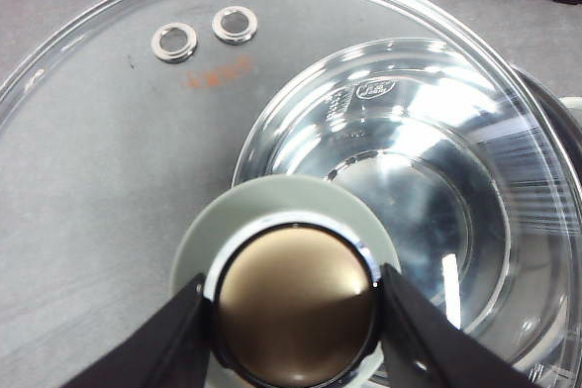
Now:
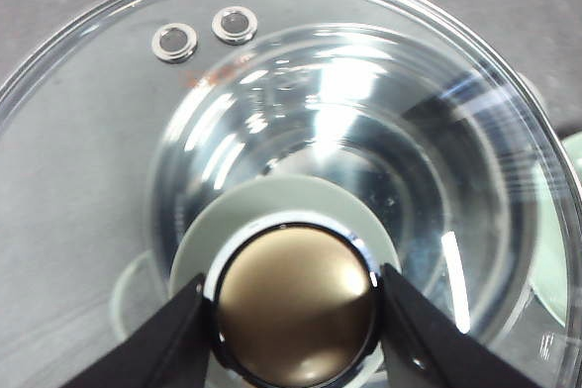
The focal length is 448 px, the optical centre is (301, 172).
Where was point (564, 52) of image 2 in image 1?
out of view
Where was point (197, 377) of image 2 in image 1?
on the gripper
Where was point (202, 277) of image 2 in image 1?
on the gripper
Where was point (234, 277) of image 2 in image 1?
moved
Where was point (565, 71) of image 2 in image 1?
out of view
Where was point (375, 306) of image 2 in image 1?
on the gripper
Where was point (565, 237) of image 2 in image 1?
out of view
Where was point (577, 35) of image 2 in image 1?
out of view
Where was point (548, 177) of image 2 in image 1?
out of view
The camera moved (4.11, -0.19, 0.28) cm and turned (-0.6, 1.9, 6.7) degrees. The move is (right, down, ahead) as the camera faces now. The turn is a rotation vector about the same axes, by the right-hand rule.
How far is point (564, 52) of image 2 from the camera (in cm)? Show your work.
Same point in image 1: out of view, so can't triangulate
Estimated depth ≈ 46.6 cm
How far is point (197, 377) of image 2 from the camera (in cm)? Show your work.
Same point in image 1: it moves with the camera, so can't triangulate
Estimated depth ≈ 9.7 cm
